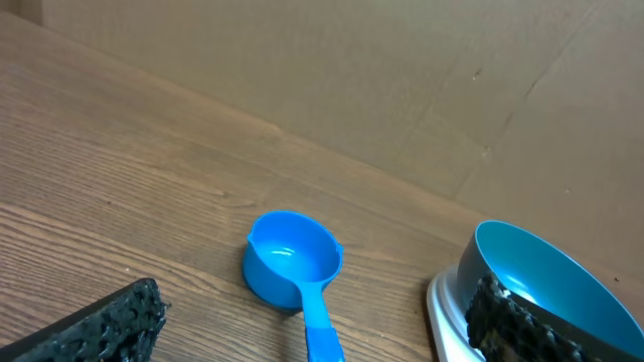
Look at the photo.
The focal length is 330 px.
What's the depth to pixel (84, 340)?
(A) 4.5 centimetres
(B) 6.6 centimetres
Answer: (B)
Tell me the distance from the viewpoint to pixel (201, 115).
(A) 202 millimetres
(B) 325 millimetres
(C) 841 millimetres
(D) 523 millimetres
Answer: (D)
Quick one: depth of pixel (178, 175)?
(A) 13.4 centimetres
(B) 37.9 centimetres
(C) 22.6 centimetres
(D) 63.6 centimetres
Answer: (B)
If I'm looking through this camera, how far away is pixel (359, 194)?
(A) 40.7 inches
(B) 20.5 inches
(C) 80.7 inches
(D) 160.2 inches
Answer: (B)
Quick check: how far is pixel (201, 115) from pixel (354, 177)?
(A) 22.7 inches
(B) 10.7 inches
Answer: (B)
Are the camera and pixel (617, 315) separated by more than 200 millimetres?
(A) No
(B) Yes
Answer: (B)
